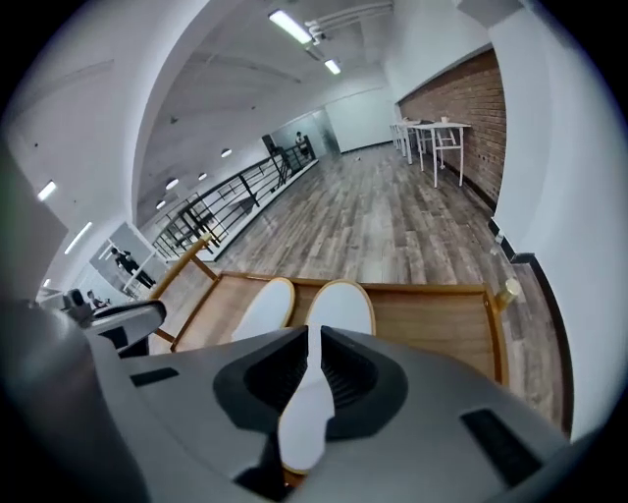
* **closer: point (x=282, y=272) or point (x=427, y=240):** point (x=427, y=240)
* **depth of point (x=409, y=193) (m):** 1.58
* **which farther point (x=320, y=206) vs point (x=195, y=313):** point (x=320, y=206)
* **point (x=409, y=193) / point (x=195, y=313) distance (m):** 2.19
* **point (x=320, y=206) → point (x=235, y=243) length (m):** 1.65
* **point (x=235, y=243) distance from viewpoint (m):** 2.52
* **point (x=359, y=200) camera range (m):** 1.87
